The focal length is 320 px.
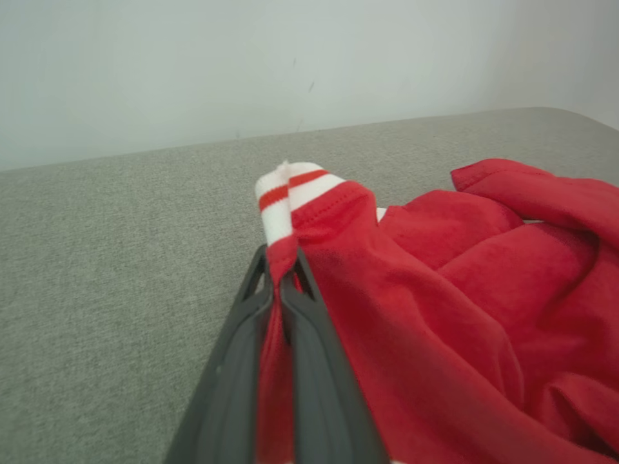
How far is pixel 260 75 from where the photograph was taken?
41.1cm

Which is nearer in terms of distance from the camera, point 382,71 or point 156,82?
point 156,82

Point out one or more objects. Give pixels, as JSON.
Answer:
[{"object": "red cloth", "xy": [441, 309]}]

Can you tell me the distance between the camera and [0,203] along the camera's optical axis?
187 millimetres

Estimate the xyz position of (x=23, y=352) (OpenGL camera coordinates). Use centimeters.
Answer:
(-12.3, -5.3, -12.0)

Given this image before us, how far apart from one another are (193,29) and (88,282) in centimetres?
32.4

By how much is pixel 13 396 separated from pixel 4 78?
34.9 cm

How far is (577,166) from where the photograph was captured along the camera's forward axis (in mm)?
360

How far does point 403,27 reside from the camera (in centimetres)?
46.5

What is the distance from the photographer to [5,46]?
26.3 cm

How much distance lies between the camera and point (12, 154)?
12.63 inches

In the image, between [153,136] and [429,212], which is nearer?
[429,212]

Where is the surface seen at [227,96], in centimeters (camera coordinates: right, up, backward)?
(-11.1, 18.2, -40.6)

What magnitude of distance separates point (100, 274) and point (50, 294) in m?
0.024

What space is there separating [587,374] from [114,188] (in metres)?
0.281

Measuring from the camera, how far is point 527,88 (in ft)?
2.220

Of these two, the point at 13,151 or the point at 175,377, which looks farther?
the point at 13,151

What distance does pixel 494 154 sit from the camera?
34.8 centimetres
